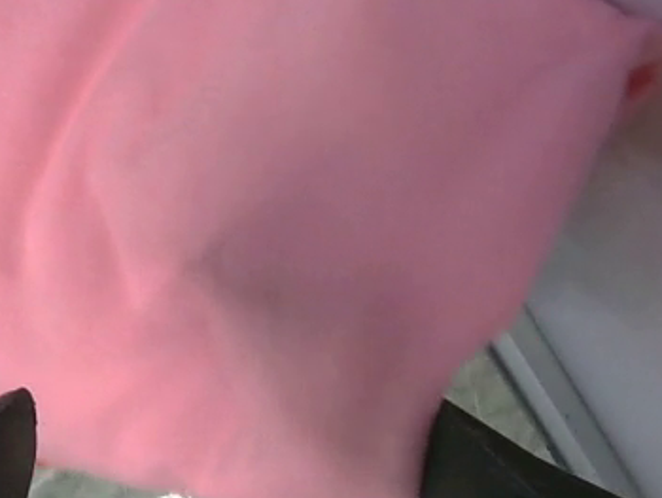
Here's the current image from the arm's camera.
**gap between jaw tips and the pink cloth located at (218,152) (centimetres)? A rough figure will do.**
I estimate 6 cm.

